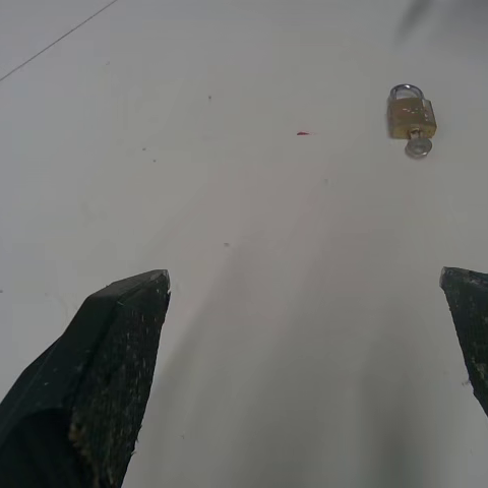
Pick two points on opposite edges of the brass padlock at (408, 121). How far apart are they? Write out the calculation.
Actual size ~ 2.4 cm
Edge pixels: (387, 121), (435, 121)
Size in pixels = 435 - 387 = 48 px
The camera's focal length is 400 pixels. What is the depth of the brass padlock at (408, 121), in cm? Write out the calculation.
Distance = focal length * actual size / size in pixels = 400 * 2.4 / 48 = 20.0 cm
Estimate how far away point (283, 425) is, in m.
0.135
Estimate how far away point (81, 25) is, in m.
0.289
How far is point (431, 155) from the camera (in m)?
0.202
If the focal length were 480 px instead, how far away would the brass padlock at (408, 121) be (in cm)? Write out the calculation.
Distance = focal length * actual size / size in pixels = 480 * 2.4 / 48 = 24.0 cm
